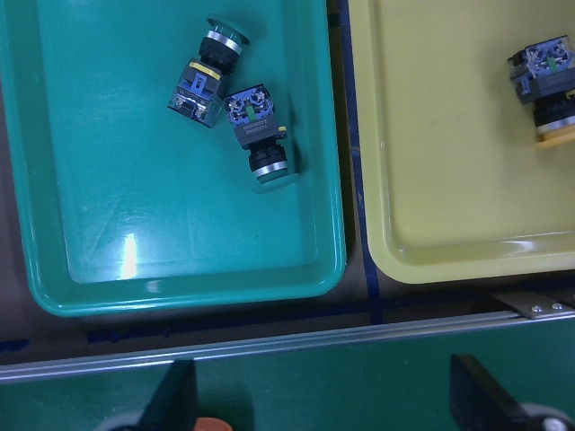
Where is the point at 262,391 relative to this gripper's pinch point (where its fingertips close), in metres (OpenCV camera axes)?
(-0.032, 0.065, 0.132)

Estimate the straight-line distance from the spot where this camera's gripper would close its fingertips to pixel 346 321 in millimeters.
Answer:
201

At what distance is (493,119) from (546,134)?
0.040 m

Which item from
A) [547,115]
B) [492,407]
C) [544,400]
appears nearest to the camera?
[492,407]

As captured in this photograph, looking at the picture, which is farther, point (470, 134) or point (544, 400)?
point (470, 134)

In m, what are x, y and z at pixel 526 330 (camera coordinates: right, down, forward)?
(0.161, 0.082, 0.286)

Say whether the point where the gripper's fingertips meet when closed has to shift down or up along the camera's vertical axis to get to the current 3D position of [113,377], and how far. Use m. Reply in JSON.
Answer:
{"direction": "down", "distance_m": 0.056}

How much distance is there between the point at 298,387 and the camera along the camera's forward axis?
0.954 ft

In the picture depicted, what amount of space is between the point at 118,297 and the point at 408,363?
229mm

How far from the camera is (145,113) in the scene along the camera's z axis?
1.111 feet

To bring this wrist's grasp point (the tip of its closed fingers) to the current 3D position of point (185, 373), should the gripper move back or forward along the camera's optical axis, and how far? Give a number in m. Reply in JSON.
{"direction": "back", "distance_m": 0.027}

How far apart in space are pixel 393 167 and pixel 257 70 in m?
0.136

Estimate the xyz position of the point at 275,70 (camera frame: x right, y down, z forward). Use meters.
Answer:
(-0.014, -0.115, 0.335)

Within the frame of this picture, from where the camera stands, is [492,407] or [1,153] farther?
[1,153]

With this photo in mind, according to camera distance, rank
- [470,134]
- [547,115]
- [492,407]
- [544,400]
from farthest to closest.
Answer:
1. [470,134]
2. [547,115]
3. [544,400]
4. [492,407]

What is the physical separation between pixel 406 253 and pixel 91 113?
0.282 m

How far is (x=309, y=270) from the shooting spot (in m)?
0.343

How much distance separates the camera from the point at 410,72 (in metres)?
0.334

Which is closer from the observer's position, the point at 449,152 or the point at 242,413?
the point at 242,413

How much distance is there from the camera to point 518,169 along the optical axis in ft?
1.120

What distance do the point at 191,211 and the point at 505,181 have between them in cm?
26.1

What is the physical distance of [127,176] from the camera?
0.343 m

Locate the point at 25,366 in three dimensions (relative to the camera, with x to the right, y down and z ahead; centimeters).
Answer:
(-19.8, 11.4, 30.5)

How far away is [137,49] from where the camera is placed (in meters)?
0.334

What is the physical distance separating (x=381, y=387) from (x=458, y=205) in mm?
159

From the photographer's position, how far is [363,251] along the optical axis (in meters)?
0.351

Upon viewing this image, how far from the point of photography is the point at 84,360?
30.7 cm
